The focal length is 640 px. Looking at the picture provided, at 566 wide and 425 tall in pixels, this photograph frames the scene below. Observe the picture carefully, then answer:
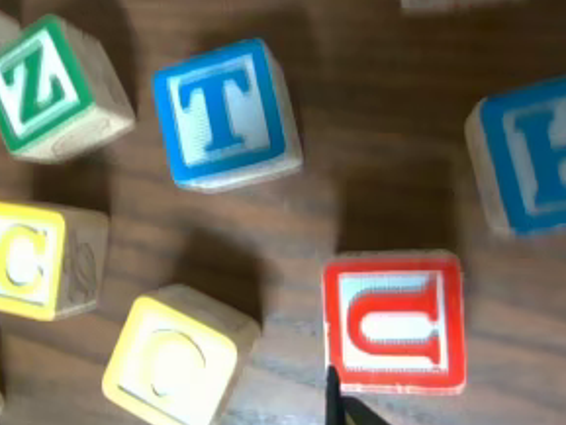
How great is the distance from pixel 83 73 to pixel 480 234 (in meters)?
0.113

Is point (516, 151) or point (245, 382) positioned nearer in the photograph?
point (516, 151)

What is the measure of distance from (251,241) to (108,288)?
49mm

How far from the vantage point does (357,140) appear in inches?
7.25

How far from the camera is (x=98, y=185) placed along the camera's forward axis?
0.645 feet

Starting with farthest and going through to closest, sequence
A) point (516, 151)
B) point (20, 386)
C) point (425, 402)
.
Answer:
point (20, 386) > point (425, 402) > point (516, 151)

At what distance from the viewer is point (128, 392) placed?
0.533 feet

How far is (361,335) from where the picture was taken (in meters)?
0.153

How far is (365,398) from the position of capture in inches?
7.19

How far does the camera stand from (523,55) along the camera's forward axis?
0.585 ft

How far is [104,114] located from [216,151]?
0.124 feet

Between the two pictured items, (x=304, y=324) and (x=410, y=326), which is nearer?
(x=410, y=326)

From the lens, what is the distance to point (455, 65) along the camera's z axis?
181mm

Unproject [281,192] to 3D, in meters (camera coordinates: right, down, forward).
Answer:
(-0.002, -0.006, 0.187)

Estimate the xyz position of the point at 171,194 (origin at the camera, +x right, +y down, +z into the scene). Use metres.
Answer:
(-0.035, -0.005, 0.193)

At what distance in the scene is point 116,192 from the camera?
7.70 inches

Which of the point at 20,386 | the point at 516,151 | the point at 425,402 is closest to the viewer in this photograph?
the point at 516,151

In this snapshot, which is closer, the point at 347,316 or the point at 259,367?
the point at 347,316

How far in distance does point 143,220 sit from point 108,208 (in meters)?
0.013

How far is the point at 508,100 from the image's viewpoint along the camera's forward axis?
14.9cm

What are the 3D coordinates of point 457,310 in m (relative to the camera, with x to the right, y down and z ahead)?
(0.037, 0.022, 0.150)

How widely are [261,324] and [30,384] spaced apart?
0.269ft

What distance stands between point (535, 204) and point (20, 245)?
0.127 metres
